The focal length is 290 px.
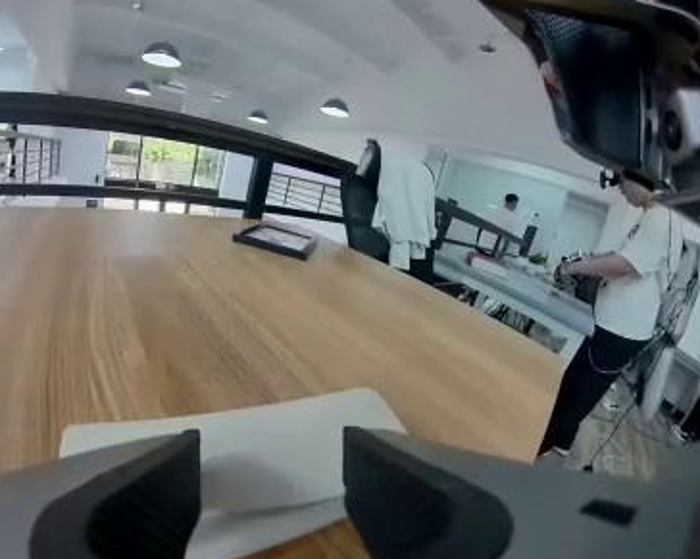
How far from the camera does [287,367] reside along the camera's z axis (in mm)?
222

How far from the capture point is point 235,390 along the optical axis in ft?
0.575

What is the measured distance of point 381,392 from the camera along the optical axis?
0.231m

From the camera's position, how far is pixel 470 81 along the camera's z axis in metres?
4.334

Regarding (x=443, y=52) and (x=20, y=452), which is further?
(x=443, y=52)

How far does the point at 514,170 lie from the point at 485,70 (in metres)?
2.119

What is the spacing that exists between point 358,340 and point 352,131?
651.7 cm

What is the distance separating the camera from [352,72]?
5.325 meters

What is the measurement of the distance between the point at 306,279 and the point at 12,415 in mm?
394

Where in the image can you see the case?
(231,435)

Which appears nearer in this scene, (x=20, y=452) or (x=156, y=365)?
(x=20, y=452)

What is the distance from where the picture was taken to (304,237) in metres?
0.727

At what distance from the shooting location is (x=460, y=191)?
6420mm

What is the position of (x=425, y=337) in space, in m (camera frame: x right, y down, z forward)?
(0.099, 0.073, 0.378)

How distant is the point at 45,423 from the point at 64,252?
0.986ft

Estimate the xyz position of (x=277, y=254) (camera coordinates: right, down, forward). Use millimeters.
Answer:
(-134, -48, 534)

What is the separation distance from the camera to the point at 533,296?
1.174 m
